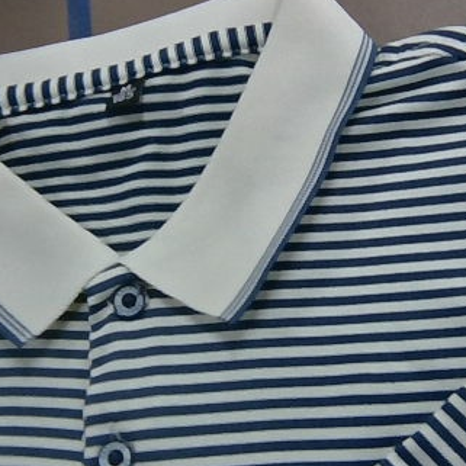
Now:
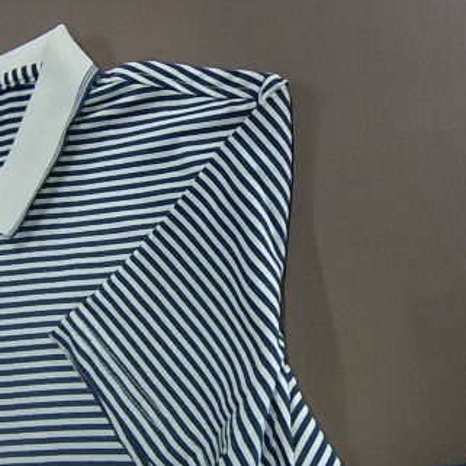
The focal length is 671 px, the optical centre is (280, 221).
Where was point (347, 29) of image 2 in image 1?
out of view
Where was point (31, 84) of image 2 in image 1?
[243, 59]
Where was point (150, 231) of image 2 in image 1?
out of view
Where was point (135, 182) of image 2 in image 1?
out of view
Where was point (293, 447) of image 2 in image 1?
out of view
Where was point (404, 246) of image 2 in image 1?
out of view
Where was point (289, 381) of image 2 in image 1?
out of view
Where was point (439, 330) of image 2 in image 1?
out of view
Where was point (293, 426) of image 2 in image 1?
out of view
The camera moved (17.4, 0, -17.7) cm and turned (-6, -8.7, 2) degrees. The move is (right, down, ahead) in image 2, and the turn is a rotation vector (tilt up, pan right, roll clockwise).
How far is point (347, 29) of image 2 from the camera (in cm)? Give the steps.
Same point in image 1: out of view, so can't triangulate
Depth ≈ 35.2 cm
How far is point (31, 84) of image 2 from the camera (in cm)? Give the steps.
Same point in image 1: (243, 59)
Lens distortion: small
With the camera's turn undone = (243, 59) rotated by (6, 8.7, -2) degrees = (339, -19)
Disparity in x = 339 - 31 = 308 px
Pixels from centre = 339 - 280 = 59 px
Depth = (focal length × move right - pixels from centre × move ahead) / disparity = (671 × 17.4 - 59 × (-17.7)) / 308 = (11675.4 - (-1044.3)) / 308 = 12719.7 / 308 = 41.3 cm
